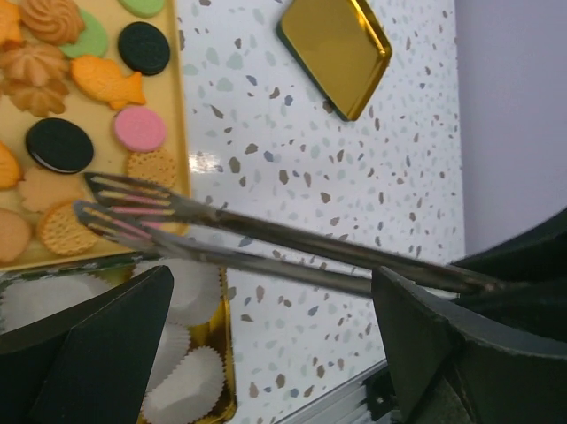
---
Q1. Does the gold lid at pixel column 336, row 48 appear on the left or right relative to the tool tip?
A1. right

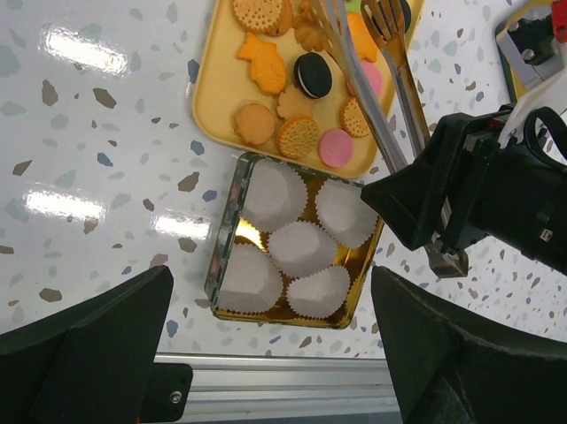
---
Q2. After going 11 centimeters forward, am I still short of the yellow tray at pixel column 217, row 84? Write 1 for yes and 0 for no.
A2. 1

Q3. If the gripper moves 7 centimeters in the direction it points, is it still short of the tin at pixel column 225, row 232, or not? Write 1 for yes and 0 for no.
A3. 1

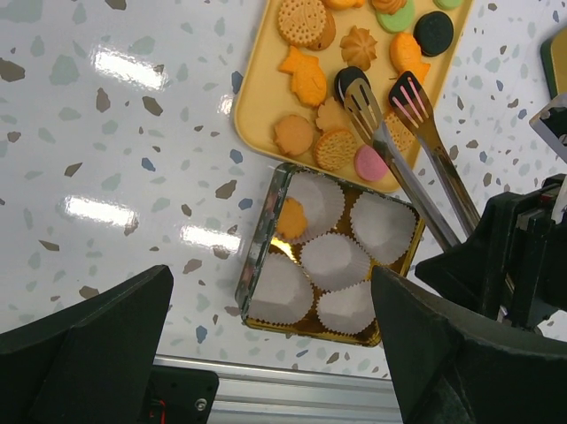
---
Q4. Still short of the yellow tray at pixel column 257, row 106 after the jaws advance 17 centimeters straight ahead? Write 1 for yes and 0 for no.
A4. 1

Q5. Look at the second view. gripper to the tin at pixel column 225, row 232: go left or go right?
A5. left

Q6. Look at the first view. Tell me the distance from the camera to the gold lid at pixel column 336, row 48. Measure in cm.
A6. 49.6 centimeters

